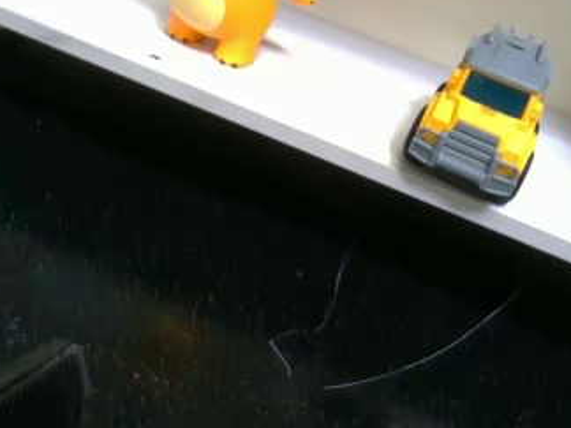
Question: Depth of the spot at [311, 60] from the viewer? [inches]
Answer: 15.5 inches

Question: Which has more distance from the camera: the spot at [274, 36] or the truck at [485, 117]?
Answer: The spot at [274, 36]

Question: I'm trying to tell which is farther from the camera, the spot at [36, 324] or the spot at [490, 242].
Answer: The spot at [490, 242]

Question: From where this photo was taken, how far away is the spot at [540, 90]? [inches]
Answer: 10.5 inches

